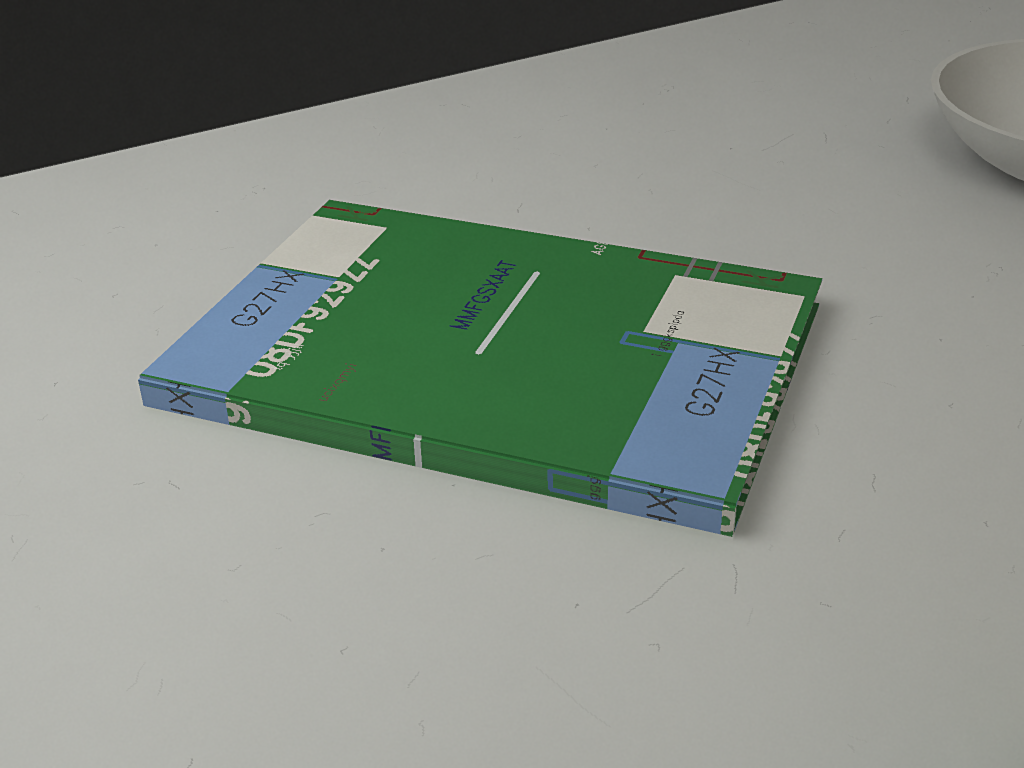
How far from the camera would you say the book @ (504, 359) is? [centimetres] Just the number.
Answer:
39.7
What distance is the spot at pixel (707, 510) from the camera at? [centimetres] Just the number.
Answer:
34.3
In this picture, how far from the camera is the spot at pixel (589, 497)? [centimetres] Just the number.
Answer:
35.5
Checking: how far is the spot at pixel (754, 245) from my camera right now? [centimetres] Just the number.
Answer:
47.3
